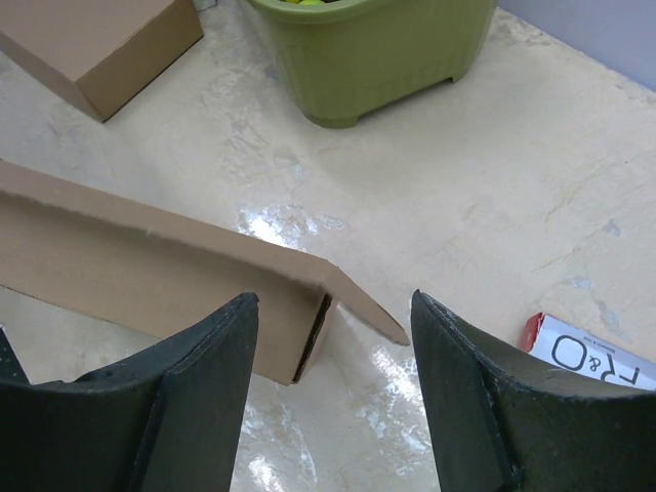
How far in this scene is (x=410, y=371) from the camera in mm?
359

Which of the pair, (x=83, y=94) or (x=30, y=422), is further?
(x=83, y=94)

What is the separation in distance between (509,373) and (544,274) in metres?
0.349

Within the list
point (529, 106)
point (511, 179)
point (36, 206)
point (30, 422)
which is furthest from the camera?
point (529, 106)

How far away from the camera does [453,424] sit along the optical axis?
0.095m

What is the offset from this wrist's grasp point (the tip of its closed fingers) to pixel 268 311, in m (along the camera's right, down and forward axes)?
(-0.031, 0.010, 0.045)

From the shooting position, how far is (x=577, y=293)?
14.61 inches

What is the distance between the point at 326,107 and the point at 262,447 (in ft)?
1.107

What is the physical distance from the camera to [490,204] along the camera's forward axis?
41.5cm

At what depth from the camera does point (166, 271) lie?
0.648 ft

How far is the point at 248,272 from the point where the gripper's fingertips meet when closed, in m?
0.063

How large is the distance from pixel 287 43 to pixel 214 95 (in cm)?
19.0

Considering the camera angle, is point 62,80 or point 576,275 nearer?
point 576,275

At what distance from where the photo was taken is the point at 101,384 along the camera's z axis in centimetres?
6.5

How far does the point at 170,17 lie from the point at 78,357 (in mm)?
416

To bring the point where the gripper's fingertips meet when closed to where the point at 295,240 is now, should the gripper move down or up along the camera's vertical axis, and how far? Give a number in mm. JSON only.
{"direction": "up", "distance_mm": 30}

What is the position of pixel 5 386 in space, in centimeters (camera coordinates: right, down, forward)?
(-3.4, 1.4, 4.1)

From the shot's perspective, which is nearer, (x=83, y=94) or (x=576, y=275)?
(x=576, y=275)

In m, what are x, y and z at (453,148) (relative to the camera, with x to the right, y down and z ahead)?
(0.130, -0.116, 0.446)

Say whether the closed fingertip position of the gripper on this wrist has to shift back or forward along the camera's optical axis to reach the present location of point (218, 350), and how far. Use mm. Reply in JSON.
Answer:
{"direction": "back", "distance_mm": 49}

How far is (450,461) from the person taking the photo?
0.322ft

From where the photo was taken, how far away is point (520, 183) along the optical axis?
0.421 metres

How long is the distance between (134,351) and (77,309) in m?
0.214

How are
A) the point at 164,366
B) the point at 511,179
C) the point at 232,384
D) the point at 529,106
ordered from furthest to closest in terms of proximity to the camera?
the point at 529,106, the point at 511,179, the point at 232,384, the point at 164,366

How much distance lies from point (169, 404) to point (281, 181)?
0.395 meters

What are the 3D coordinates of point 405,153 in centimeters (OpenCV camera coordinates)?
(7.7, -11.0, 45.0)

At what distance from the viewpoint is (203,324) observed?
0.110 meters
